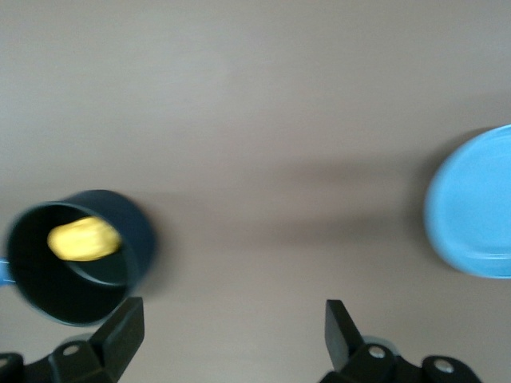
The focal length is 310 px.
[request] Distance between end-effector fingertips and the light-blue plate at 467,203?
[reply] roughly 359 millimeters
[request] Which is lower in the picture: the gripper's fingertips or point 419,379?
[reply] In the picture, point 419,379 appears lower than the gripper's fingertips.
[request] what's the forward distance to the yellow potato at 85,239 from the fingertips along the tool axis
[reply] That'd be 232 millimeters.
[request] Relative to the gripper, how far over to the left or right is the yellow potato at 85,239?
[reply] My estimate is 208 millimeters left.
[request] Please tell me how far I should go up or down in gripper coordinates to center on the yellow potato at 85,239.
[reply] The gripper should go 28 millimeters down.
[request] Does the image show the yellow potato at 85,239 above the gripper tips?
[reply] Yes.
